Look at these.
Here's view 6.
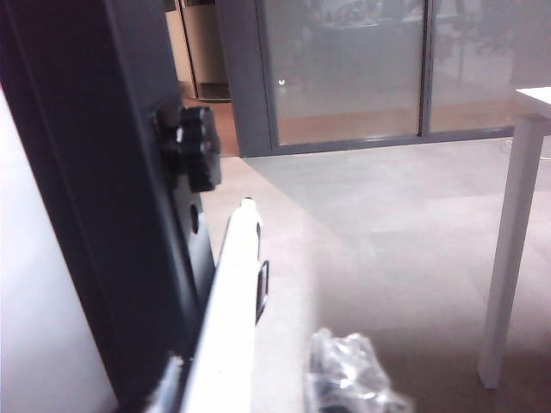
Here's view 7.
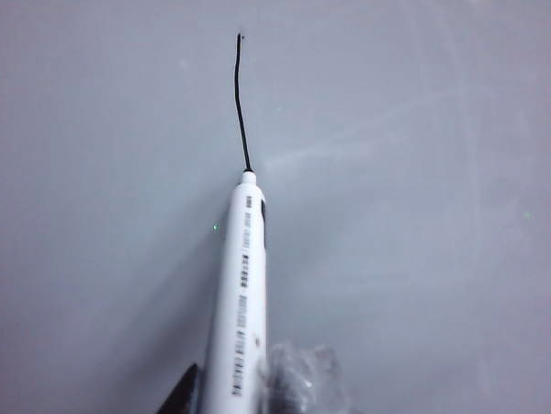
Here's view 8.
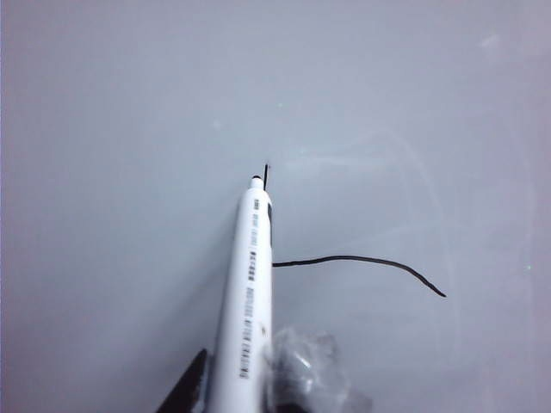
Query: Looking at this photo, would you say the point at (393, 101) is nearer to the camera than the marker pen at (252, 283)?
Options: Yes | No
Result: No
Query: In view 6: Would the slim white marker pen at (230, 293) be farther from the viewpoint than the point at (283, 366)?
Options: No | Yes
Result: No
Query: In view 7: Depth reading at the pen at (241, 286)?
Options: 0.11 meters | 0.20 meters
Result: 0.11 meters
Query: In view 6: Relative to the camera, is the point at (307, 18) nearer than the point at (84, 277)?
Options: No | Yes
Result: No
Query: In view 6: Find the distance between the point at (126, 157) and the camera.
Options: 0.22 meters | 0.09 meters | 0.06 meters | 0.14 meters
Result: 0.09 meters
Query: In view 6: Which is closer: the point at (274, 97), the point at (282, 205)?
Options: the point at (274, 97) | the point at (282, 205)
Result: the point at (282, 205)
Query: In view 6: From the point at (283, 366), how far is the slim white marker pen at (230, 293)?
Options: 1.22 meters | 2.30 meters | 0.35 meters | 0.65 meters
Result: 1.22 meters
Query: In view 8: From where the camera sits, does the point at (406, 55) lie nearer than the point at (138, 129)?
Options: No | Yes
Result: Yes
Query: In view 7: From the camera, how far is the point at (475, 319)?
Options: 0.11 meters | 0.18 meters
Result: 0.18 meters
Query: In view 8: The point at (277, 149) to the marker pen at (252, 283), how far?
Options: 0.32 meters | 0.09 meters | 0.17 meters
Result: 0.09 meters
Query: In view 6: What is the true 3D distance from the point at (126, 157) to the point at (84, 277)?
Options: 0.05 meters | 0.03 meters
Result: 0.05 meters
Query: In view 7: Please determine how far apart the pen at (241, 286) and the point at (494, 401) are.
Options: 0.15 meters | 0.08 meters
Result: 0.15 meters
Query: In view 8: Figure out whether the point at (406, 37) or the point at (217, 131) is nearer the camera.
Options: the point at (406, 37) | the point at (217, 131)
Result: the point at (406, 37)
